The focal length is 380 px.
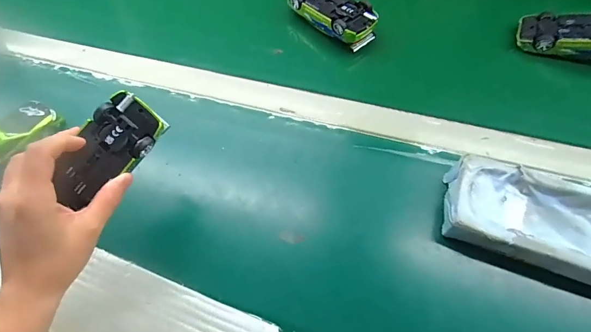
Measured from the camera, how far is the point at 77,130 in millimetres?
300

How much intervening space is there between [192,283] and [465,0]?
0.612 metres

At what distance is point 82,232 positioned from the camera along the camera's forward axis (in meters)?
0.273

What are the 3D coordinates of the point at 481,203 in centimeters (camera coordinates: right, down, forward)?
(16.8, 3.4, 37.6)

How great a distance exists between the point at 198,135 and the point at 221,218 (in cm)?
15.0

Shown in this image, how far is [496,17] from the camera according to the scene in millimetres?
539

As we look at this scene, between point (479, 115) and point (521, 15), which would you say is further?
point (479, 115)

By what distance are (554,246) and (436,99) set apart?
1.084ft

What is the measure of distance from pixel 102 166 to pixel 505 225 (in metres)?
0.360

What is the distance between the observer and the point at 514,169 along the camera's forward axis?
15.23 inches

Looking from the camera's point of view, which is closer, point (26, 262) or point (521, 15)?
point (26, 262)

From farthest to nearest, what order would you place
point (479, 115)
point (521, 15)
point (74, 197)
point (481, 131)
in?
point (479, 115)
point (521, 15)
point (481, 131)
point (74, 197)

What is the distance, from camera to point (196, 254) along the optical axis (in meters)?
0.658

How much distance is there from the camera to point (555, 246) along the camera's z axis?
1.173 feet

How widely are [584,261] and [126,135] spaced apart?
0.396 metres

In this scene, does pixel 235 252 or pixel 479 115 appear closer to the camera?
pixel 479 115

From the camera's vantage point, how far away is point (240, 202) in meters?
0.657

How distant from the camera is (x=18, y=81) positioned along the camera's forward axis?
60.4cm

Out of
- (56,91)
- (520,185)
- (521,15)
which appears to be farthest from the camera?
(56,91)

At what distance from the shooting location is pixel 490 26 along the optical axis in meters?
0.544

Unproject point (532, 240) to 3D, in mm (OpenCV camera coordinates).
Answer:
(199, 63, 355)

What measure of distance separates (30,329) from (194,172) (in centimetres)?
41.0

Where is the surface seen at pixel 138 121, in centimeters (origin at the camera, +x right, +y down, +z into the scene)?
(-13.4, -3.8, 31.0)
